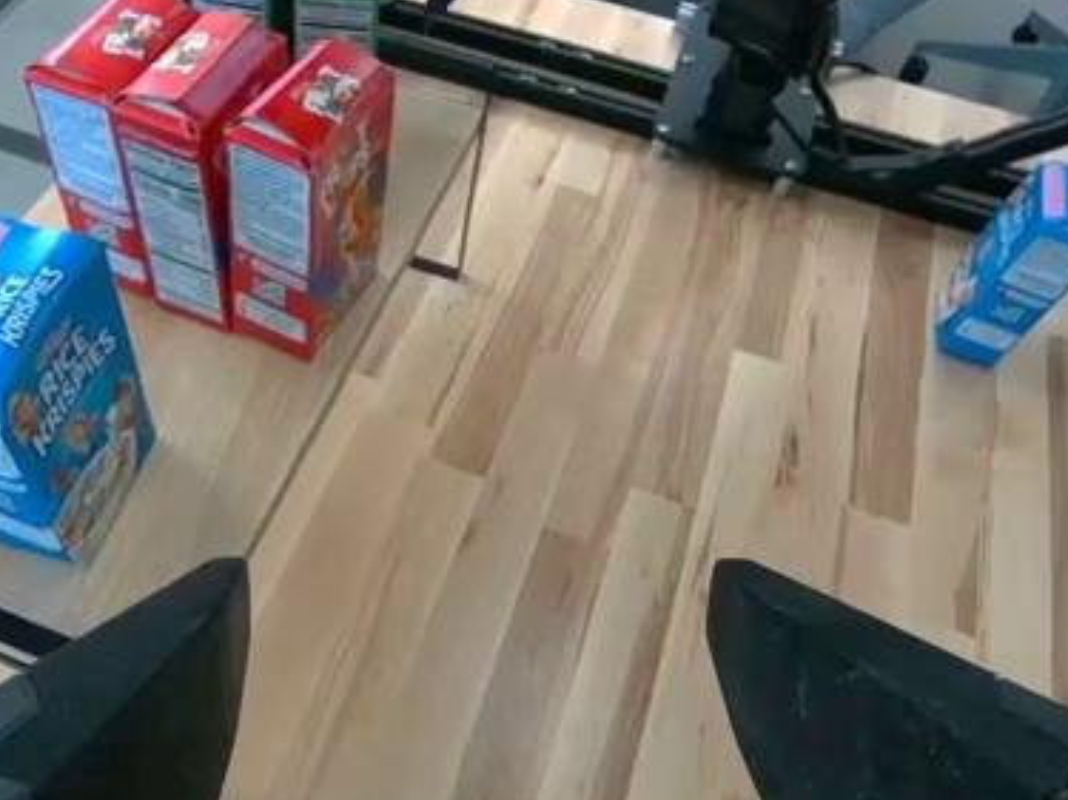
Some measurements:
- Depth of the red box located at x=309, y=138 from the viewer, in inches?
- Around 13.7 in.
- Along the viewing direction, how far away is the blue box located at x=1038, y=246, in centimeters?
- Around 58.3 cm.
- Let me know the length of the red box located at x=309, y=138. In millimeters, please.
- Around 135 mm.
